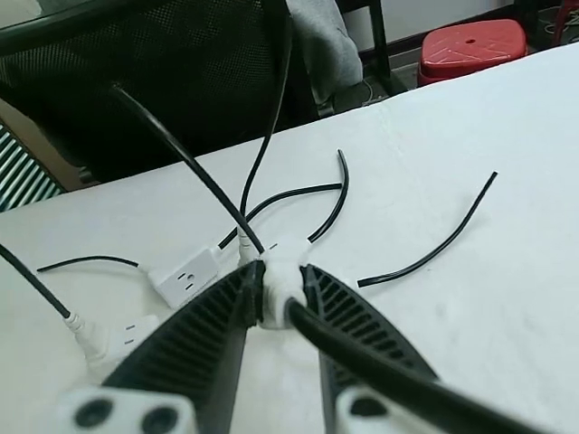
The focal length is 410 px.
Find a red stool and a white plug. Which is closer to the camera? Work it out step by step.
Red stool: pixel (459, 50), depth ~ 102.3 cm
White plug: pixel (179, 282), depth ~ 29.7 cm
Compare the depths: 29.7 < 102.3
Answer: white plug
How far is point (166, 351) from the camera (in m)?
0.09
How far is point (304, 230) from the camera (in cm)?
33.3
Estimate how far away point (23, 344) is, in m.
0.32
